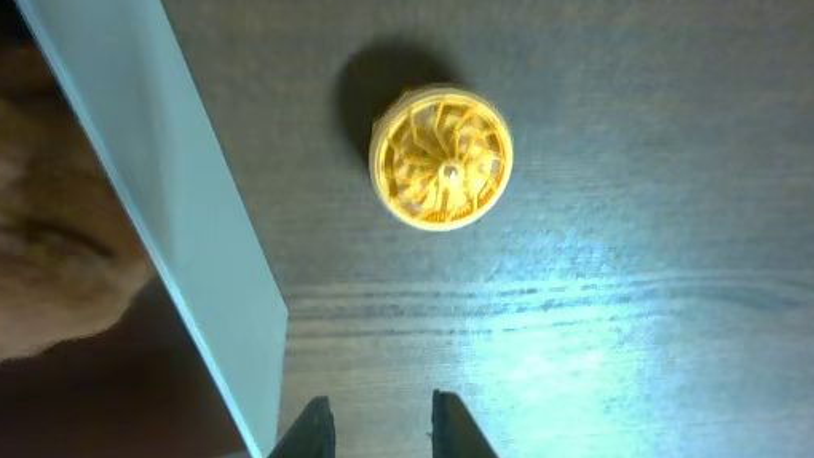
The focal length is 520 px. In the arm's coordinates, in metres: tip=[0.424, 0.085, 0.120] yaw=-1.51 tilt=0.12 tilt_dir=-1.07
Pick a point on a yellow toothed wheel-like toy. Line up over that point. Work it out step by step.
Yellow toothed wheel-like toy: at (442, 138)
Spot straight below the gripper: (336, 203)
Error right in the image: about 0.037 m
Error up in the image: about 0.032 m
Image right, in the arm's axes = (cos(yaw), sin(yaw)) = (cos(-1.51), sin(-1.51)) = (0.061, -0.998)
Image up, in the arm's axes = (-sin(yaw), cos(yaw)) = (0.998, 0.061)
Move = error right * image right + error up * image up = 0.037 * (0.061, -0.998) + 0.032 * (0.998, 0.061) = (0.034, -0.035) m
New position = tip + move = (0.424, 0.085) + (0.034, -0.035) = (0.458, 0.050) m
Distance to move = sqrt(0.034^2 + (-0.035)^2) = 0.049 m
Lined up already (within 0.02 m)? 0.049 >= 0.02, so no
